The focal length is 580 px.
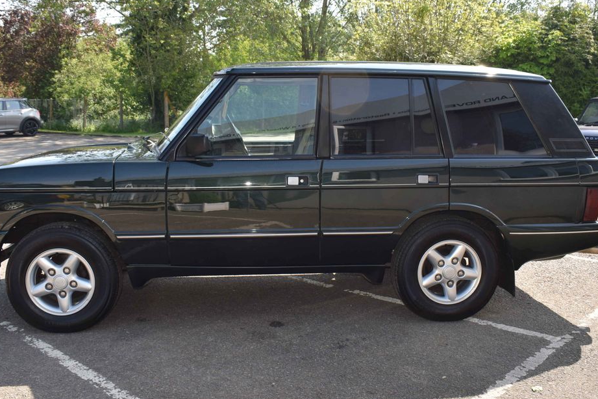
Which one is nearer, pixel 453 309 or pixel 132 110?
pixel 453 309

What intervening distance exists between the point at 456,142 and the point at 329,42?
31593mm

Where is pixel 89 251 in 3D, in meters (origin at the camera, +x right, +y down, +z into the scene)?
(-1.54, 0.38, 4.27)

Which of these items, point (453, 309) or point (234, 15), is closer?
point (453, 309)

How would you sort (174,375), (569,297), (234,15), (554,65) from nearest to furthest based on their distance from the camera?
(174,375) < (569,297) < (554,65) < (234,15)

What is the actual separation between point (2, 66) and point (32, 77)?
1.92 metres

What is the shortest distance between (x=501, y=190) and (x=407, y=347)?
1.44m

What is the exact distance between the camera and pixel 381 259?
4.56 metres

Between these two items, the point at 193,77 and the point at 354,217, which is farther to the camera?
the point at 193,77

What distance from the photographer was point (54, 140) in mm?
22563

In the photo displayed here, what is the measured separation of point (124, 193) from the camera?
4275mm

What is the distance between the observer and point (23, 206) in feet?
14.0

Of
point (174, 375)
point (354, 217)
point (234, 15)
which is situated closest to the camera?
point (174, 375)

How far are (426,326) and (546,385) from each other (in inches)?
42.6

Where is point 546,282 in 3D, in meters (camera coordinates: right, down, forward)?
(2.46, 0.82, 5.76)

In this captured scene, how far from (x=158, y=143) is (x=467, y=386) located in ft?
9.95

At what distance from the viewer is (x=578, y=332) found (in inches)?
176

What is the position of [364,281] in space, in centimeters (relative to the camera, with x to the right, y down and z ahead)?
(64, 80, 568)

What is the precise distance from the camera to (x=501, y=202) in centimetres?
451

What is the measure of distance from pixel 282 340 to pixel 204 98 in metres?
1.93

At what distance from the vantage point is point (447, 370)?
382cm

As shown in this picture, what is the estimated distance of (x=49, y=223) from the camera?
442 centimetres

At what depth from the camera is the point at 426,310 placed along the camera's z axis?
4556mm
